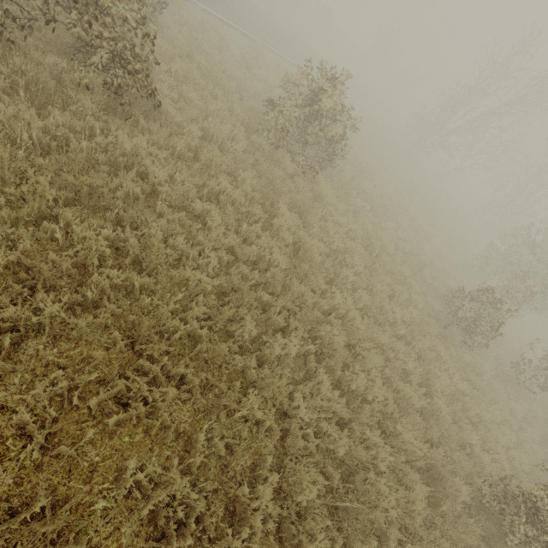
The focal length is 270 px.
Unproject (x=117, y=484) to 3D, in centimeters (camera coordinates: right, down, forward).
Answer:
(-171, 230, 300)

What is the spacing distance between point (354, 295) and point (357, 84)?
32.6m

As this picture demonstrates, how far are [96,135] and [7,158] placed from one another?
2122mm

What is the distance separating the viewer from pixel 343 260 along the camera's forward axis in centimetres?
816

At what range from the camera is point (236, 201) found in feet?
20.3

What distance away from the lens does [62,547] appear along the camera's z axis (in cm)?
256

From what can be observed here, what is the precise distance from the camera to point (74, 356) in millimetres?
3359

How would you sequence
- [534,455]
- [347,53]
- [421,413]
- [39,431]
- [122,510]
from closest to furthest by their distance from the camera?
[39,431] < [122,510] < [421,413] < [534,455] < [347,53]

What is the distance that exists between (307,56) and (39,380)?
2588 cm

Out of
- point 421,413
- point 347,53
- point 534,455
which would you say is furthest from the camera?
point 347,53

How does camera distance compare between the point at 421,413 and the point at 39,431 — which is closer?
the point at 39,431

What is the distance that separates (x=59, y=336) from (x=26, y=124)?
3.35 m

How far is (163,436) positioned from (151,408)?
374 millimetres

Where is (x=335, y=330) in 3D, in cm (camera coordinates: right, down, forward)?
(128, 119, 573)

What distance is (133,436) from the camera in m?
3.29

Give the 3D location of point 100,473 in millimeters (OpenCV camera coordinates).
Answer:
(-1872, 2159, 2959)

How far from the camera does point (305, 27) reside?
2766cm

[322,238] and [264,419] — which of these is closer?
[264,419]

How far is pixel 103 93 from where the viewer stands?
17.9 feet

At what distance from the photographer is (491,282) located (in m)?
17.2

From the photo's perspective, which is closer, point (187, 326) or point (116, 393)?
point (116, 393)

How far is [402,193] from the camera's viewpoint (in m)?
15.6

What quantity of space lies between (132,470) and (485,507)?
7314mm
